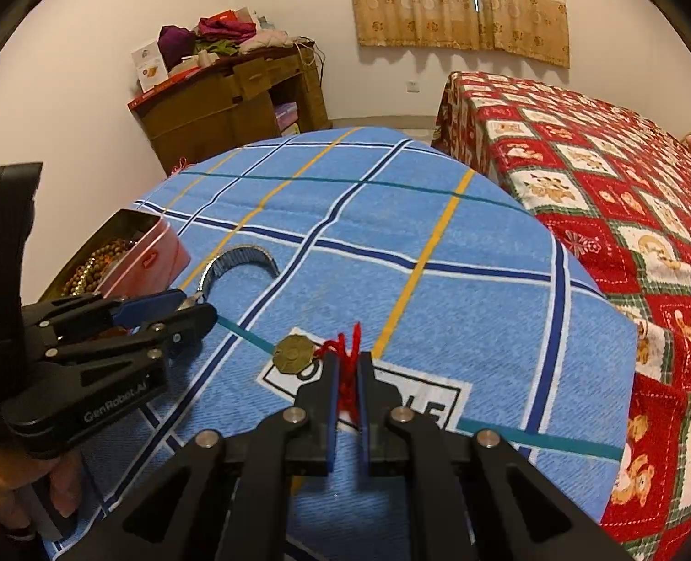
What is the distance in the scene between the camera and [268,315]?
6.30 inches

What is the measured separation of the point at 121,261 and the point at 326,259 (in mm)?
153

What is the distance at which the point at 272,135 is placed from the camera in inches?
47.86

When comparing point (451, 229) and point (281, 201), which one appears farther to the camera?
point (281, 201)

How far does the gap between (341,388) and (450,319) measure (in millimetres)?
60

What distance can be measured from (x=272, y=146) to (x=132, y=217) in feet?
0.671

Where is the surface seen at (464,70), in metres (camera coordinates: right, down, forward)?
(0.827, -1.471, 1.412)

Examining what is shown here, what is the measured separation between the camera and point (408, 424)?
0.070 m

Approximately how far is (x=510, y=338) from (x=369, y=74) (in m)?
2.144

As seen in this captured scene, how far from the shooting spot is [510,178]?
262mm

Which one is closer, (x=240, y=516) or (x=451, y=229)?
(x=240, y=516)

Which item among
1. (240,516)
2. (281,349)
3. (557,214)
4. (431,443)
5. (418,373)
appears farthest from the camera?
(557,214)

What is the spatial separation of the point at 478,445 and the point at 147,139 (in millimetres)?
1621

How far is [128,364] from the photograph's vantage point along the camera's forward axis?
0.274 ft

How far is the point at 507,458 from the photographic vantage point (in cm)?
5.3

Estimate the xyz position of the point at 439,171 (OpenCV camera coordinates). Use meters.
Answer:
(0.081, -0.094, 0.220)

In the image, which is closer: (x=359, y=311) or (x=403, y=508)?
(x=403, y=508)

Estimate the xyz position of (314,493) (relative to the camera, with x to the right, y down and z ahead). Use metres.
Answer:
(-0.013, 0.087, 0.090)

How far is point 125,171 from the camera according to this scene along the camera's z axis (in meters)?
0.954

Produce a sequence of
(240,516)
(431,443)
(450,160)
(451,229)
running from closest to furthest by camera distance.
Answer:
(240,516), (431,443), (451,229), (450,160)

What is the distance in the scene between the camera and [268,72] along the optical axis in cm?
101.7

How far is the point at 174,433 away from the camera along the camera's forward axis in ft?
0.379

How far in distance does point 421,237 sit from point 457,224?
0.027 m
